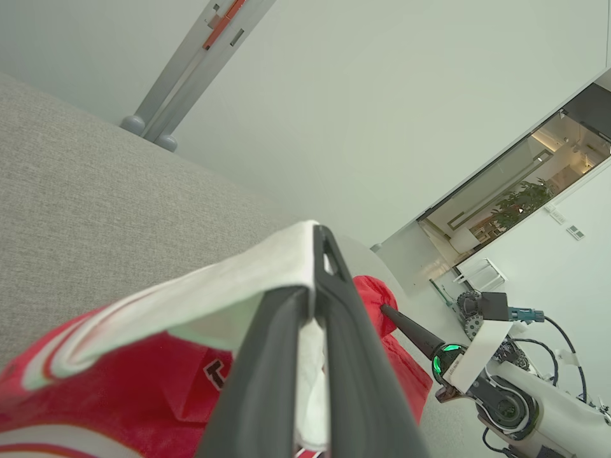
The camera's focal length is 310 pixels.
For my depth test, please say which of the surface at 466,421 and the surface at 110,165 is the farther object. -> the surface at 466,421
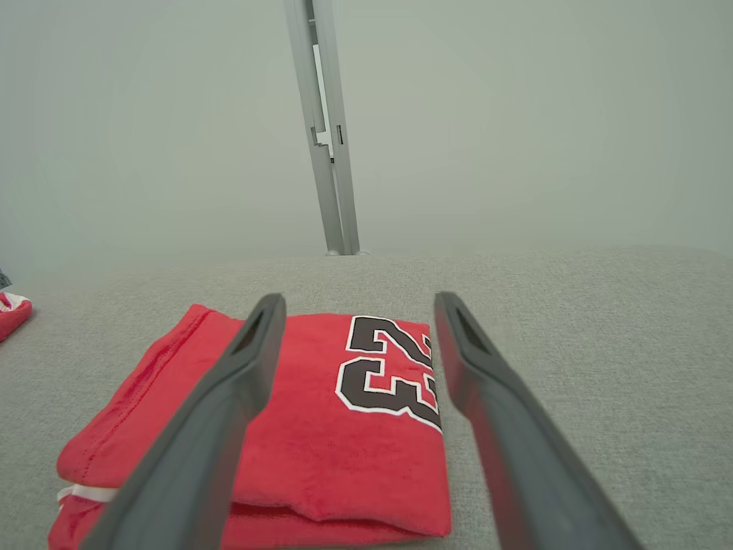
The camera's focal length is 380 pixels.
For my depth test, please say which of the surface at 552,319 and the surface at 482,117 is the farther object. -> the surface at 482,117
